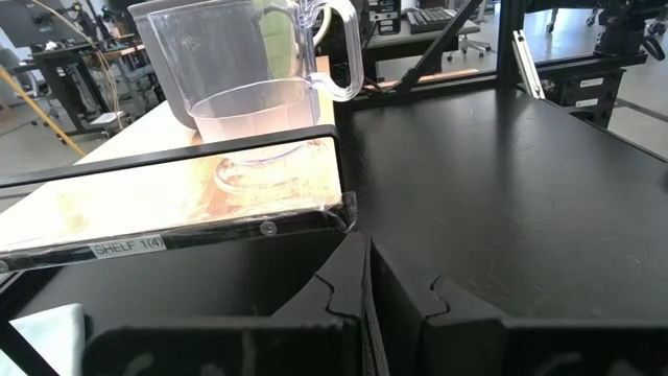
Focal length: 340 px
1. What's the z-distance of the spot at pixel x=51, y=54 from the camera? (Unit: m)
3.28 m
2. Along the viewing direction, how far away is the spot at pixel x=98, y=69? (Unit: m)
3.70 m
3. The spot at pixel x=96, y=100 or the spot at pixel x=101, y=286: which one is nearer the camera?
The spot at pixel x=101, y=286
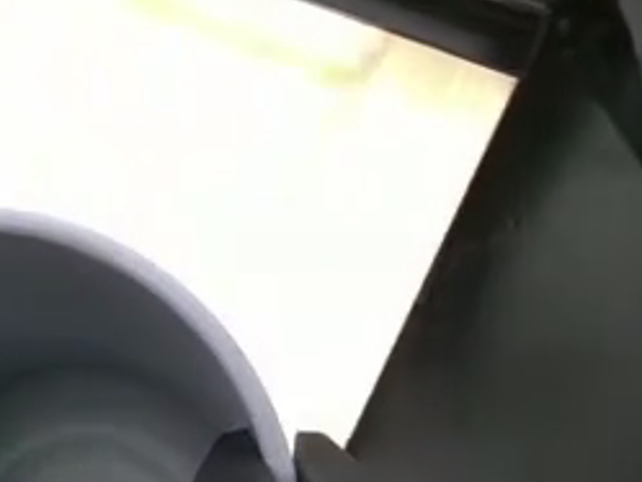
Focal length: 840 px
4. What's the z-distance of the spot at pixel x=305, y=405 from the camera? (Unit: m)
0.24 m
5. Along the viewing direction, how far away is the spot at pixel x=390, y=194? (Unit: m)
0.29 m
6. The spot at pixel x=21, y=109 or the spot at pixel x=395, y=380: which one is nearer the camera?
The spot at pixel x=21, y=109
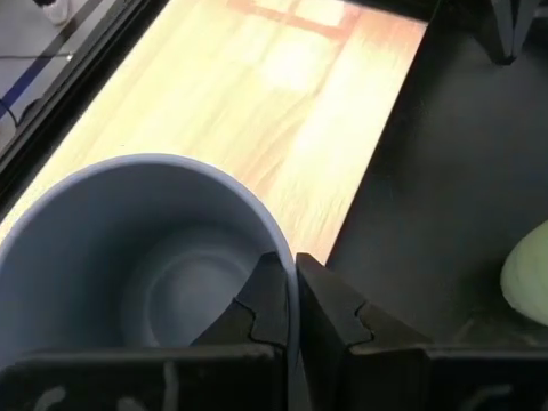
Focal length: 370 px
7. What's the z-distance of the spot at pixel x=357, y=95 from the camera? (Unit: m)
0.25 m
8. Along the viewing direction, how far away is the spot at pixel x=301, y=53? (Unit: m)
0.27 m
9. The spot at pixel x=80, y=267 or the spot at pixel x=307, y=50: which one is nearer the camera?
The spot at pixel x=80, y=267
